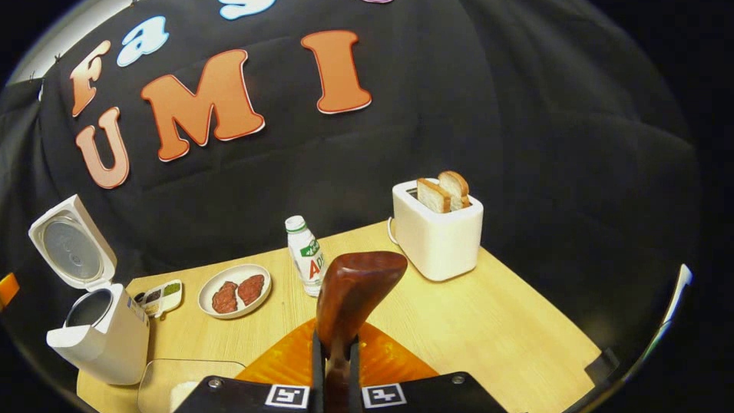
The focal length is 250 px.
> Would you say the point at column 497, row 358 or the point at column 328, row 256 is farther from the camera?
The point at column 328, row 256
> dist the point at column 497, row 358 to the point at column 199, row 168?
87.2 cm
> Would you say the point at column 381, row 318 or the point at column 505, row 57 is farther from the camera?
The point at column 505, row 57
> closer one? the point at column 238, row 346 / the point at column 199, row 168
The point at column 238, row 346
